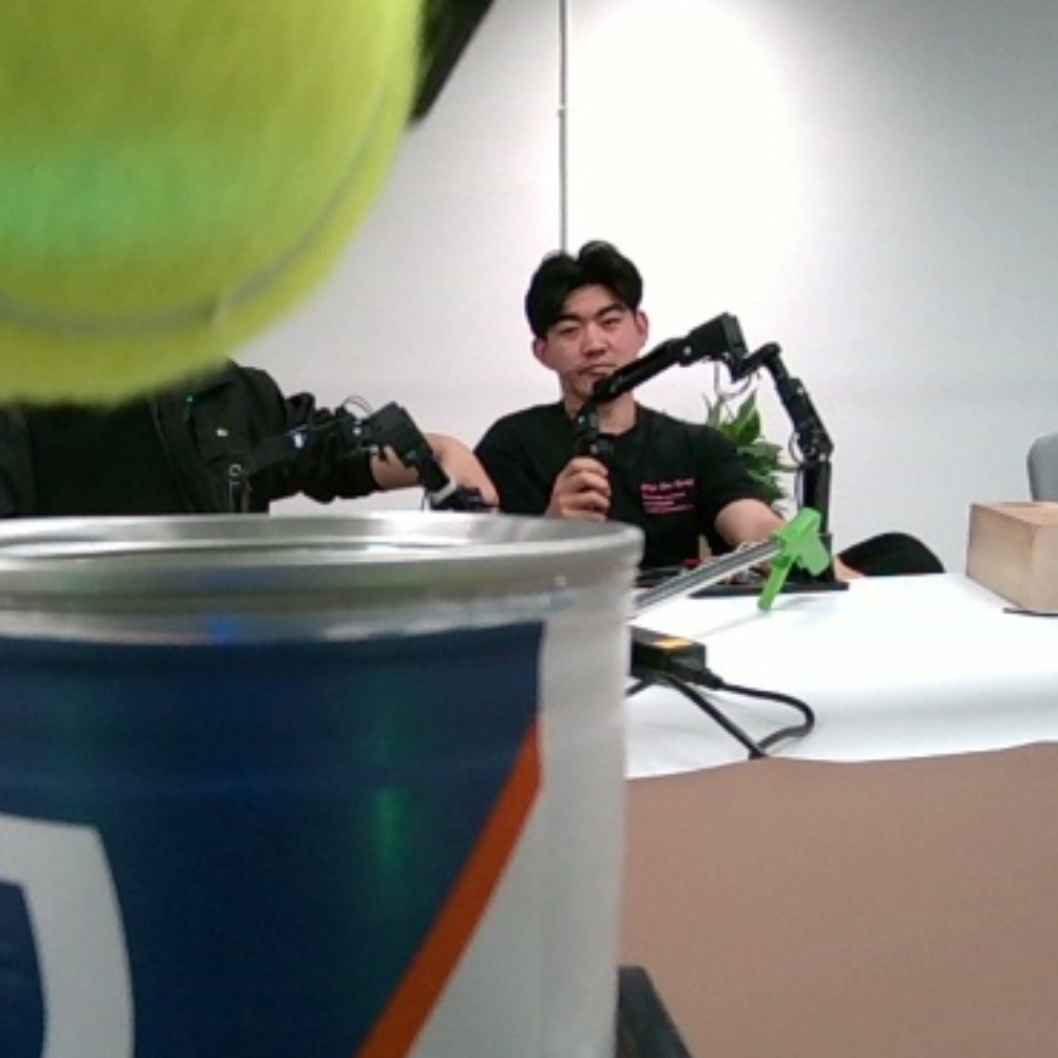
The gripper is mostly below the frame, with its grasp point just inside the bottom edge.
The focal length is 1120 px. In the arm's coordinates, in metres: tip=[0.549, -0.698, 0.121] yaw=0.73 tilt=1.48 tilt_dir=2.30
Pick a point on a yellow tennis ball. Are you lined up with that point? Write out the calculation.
Yellow tennis ball: at (44, 164)
Where the gripper would land if it went straight down: (297, 1054)
Error right in the image ≈ -0.026 m
Error up in the image ≈ -0.011 m (measured in the arm's xy plane; from this camera angle, the point appears above the landing spot)
Image right, in the arm's axes = (cos(yaw), sin(yaw)) = (cos(0.73), sin(0.73)) = (0.745, 0.667)
Image up, in the arm's axes = (-sin(yaw), cos(yaw)) = (-0.667, 0.745)
Move = error right × image right + error up × image up = -0.026 × (0.745, 0.667) + (-0.011) × (-0.667, 0.745) = (-0.012, -0.026) m
New position = tip + move = (0.549, -0.698) + (-0.012, -0.026) = (0.537, -0.724) m
Distance to move = √((-0.012)² + (-0.026)²) = 0.029 m
Lined up (within 0.02 m)? 0.029 ≥ 0.02, so no
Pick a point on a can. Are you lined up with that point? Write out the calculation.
Can: at (248, 801)
Where the gripper would land if it went straight down: (297, 1054)
Error right in the image ≈ 0.002 m
Error up in the image ≈ -0.066 m (measured in the arm's xy plane; from this camera angle, the point appears above the landing spot)
Image right, in the arm's axes = (cos(yaw), sin(yaw)) = (cos(0.73), sin(0.73)) = (0.745, 0.667)
Image up, in the arm's axes = (-sin(yaw), cos(yaw)) = (-0.667, 0.745)
Move = error right × image right + error up × image up = 0.002 × (0.745, 0.667) + (-0.066) × (-0.667, 0.745) = (0.046, -0.048) m
New position = tip + move = (0.549, -0.698) + (0.046, -0.048) = (0.595, -0.746) m
Distance to move = √(0.046² + (-0.048)²) = 0.066 m
Lined up (within 0.02 m)? 0.066 ≥ 0.02, so no
